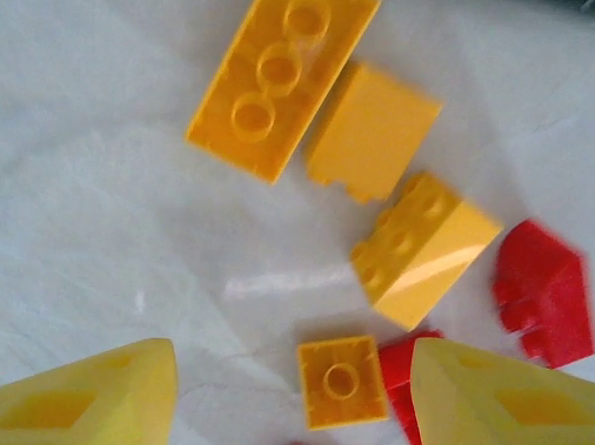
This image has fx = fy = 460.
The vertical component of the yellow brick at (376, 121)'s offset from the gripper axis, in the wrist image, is 2.6 cm up.
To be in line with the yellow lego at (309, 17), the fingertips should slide 0.5 cm to the right.
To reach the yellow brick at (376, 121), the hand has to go right.
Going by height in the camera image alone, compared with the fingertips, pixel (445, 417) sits lower.
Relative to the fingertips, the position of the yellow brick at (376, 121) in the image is higher.
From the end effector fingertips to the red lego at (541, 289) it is 11.4 cm.
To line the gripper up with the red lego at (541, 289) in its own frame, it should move 8.9 cm to the right and 3.2 cm down.
